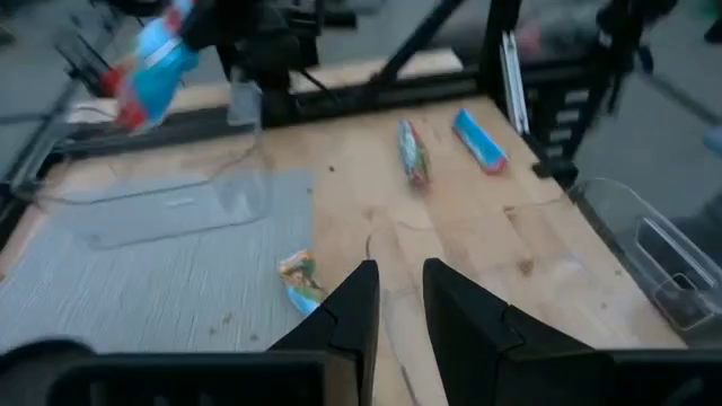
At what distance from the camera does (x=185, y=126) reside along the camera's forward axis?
59.2cm

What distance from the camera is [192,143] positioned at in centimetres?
58.1

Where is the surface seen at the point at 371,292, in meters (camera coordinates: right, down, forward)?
(0.002, 0.019, 0.081)

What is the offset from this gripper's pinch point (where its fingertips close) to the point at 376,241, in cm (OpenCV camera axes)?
(0.4, 2.3, 32.8)

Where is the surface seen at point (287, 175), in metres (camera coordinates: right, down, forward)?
(-0.110, -0.045, 0.522)

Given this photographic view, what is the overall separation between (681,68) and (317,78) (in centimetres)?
240.1

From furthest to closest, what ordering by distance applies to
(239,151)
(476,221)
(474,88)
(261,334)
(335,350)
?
(474,88) > (239,151) > (476,221) > (261,334) > (335,350)

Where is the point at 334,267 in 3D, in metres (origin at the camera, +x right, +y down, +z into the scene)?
(-0.034, 0.069, 0.415)

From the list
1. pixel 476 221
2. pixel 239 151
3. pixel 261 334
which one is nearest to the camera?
pixel 261 334

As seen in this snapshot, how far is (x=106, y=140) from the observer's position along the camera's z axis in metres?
0.578

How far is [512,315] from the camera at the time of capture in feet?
0.226

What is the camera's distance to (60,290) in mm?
408

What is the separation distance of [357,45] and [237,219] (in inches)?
18.92

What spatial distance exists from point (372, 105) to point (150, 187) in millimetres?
362

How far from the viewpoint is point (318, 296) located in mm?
364

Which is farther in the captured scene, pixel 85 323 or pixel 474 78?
pixel 474 78

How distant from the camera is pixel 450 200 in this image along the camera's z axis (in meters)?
0.477

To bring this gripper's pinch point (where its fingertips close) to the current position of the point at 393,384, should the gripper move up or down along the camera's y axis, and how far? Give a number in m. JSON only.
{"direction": "down", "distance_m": 0.141}

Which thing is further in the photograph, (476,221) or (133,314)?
(476,221)

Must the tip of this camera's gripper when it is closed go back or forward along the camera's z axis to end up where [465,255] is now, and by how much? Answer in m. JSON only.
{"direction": "forward", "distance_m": 0.308}

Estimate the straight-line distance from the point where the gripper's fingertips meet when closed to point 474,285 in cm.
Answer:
2.9

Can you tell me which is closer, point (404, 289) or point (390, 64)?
point (404, 289)

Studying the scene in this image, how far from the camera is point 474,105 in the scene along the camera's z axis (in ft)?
2.043

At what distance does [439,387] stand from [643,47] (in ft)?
2.261

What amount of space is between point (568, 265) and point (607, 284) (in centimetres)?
4.1

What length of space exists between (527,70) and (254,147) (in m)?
0.500

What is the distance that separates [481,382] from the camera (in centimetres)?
6.6
